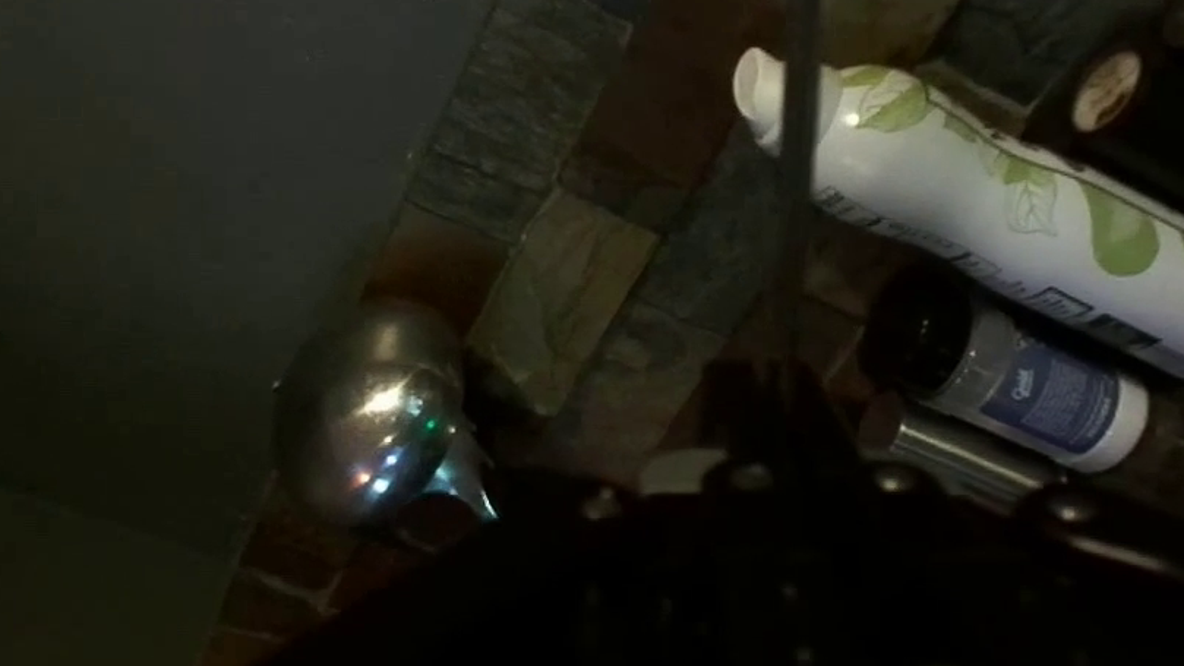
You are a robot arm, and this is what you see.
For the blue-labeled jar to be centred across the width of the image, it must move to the left.
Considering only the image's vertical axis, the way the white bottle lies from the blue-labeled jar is up.
